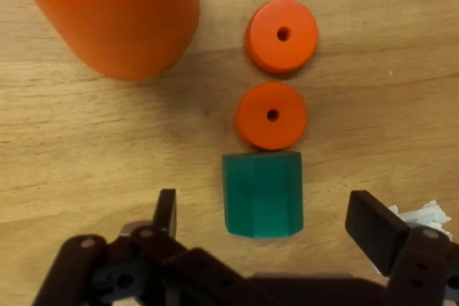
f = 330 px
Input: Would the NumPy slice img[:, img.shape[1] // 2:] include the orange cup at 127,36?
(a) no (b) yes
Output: (a)
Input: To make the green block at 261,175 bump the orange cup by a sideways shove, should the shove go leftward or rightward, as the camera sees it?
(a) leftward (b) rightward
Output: (a)
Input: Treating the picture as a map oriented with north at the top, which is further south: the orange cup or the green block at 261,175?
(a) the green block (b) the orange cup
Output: (a)
